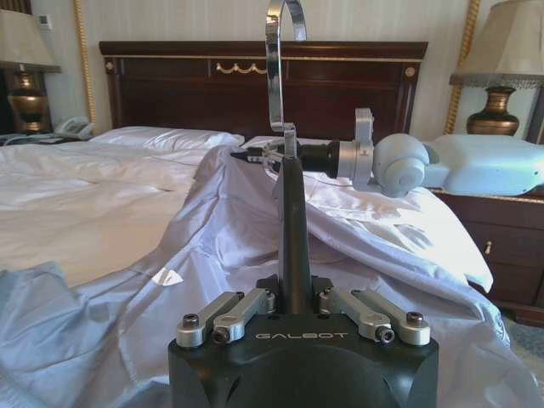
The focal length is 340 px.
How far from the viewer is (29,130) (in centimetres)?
225.5

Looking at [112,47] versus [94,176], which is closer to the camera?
[94,176]

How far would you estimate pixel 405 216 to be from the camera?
0.88 meters

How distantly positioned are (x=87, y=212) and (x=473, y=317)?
2.988ft

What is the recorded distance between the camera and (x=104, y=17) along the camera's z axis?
215.6 centimetres

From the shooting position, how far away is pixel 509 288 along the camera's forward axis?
4.838 feet

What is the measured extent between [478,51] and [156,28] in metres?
1.80

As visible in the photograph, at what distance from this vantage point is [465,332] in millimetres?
500

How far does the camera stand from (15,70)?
214.4cm

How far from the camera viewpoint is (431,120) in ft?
6.03

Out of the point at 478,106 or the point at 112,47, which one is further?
the point at 112,47

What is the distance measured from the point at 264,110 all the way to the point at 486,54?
1143 mm

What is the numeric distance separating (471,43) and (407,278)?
1684mm

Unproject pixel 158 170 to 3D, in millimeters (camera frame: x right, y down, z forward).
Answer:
(-401, -132, 1164)

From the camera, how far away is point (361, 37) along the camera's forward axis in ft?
5.94

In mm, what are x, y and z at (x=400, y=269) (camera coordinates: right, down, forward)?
(202, 98, 531)

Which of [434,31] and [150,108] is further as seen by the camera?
[150,108]
